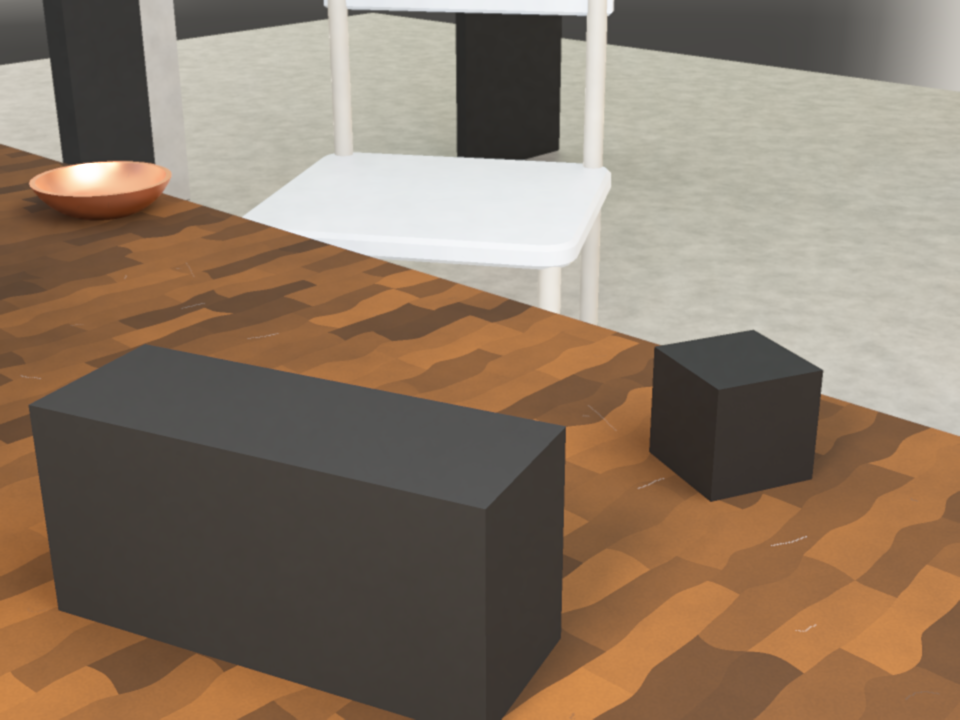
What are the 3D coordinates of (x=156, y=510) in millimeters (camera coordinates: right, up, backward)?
(-84, -39, -342)

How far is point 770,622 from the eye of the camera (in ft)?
1.203

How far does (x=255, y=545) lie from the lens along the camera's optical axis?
331 millimetres

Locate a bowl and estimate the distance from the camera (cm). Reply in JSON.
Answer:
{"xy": [101, 183], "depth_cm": 77.2}

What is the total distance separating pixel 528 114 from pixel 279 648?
3.583 metres

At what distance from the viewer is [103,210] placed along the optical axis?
2.355ft

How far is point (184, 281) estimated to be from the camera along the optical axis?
0.637 meters

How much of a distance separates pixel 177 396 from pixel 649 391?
21.7 centimetres

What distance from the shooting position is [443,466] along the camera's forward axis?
1.034 feet

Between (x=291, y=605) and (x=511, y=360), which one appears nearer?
(x=291, y=605)

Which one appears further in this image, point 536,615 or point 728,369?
point 728,369

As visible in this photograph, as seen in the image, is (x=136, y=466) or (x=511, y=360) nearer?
(x=136, y=466)

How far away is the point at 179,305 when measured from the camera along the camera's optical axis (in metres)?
0.606

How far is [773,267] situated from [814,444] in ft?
8.453

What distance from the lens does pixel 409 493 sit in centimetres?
30.4

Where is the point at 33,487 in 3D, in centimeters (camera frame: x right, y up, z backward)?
(-14.9, -4.3, -44.2)

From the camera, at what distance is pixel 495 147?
148.09 inches

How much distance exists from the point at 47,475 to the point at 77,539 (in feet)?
0.064
